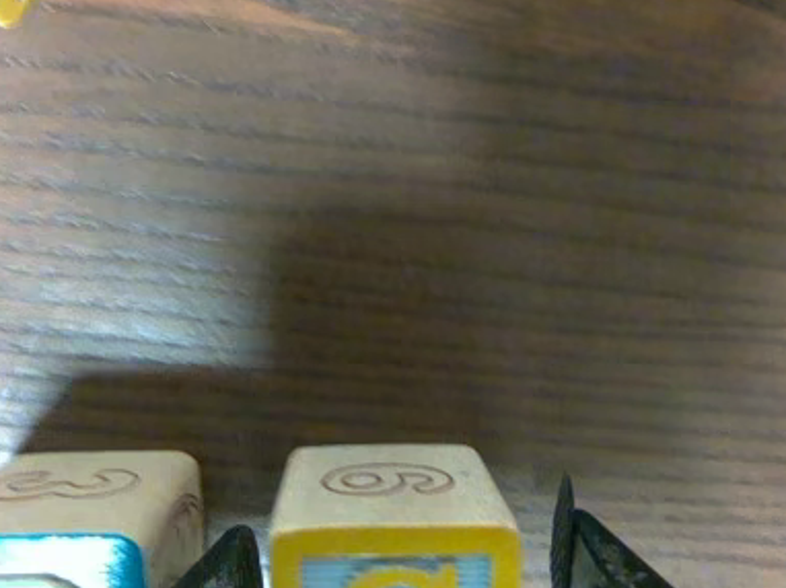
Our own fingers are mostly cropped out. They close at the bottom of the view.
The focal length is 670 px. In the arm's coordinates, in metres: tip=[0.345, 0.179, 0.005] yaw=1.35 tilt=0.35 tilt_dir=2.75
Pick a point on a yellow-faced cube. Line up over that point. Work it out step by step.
Yellow-faced cube: at (394, 537)
Going straight down, the gripper lands at: (393, 580)
Gap right in the picture: about -0.001 m
Gap up in the picture: about 0.012 m
Picture right, in the arm's axes = (cos(yaw), sin(yaw)) = (cos(1.35), sin(1.35)) = (0.219, 0.976)
Picture up, in the arm's axes = (-sin(yaw), cos(yaw)) = (-0.976, 0.219)
Move = gap right * picture right + gap up * picture up = -0.001 * (0.219, 0.976) + 0.012 * (-0.976, 0.219) = (-0.012, 0.002) m
New position = tip + move = (0.345, 0.179) + (-0.012, 0.002) = (0.333, 0.181) m
Distance to move = sqrt((-0.012)^2 + 0.002^2) = 0.012 m
Already lined up (within 0.02 m)? 0.012 < 0.02, so yes
